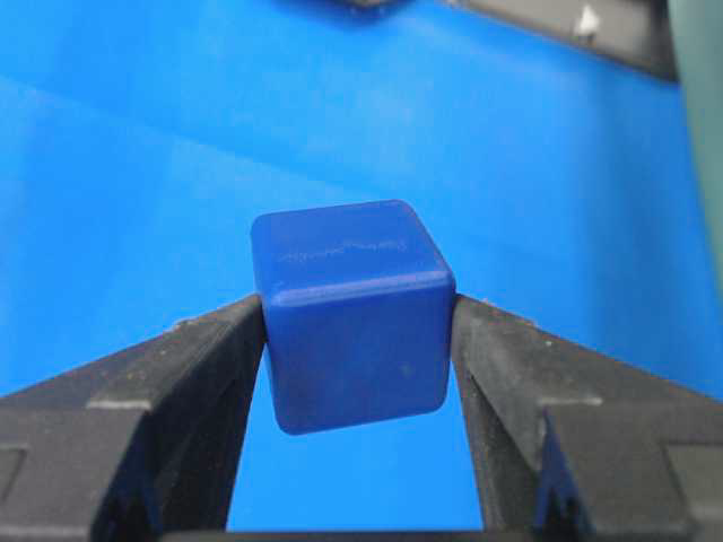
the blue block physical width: 3.6 centimetres
